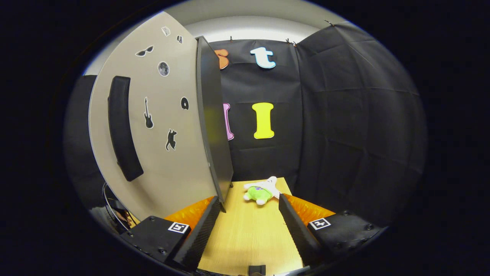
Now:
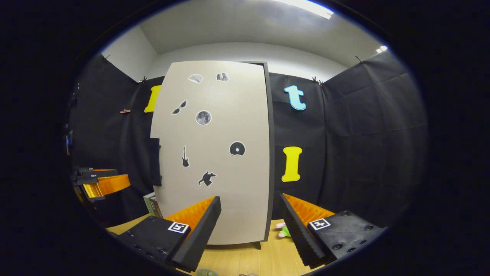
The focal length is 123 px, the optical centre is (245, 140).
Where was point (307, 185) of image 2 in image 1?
[283, 143]
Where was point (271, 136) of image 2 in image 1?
[199, 94]
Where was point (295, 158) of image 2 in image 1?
[266, 114]
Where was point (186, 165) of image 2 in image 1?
[150, 125]
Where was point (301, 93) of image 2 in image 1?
[270, 53]
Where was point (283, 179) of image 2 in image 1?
[255, 136]
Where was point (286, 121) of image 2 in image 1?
[255, 79]
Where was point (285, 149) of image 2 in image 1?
[254, 105]
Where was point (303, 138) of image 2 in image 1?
[275, 94]
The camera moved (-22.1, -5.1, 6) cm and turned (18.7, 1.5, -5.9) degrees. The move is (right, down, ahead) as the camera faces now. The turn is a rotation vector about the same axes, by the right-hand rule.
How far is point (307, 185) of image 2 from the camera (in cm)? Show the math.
In image 1: (283, 143)
Lens distortion: too large to triangulate
Depth ~ 80.8 cm
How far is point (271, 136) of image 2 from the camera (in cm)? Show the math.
In image 1: (199, 94)
Lens distortion: too large to triangulate
Depth ~ 33.2 cm
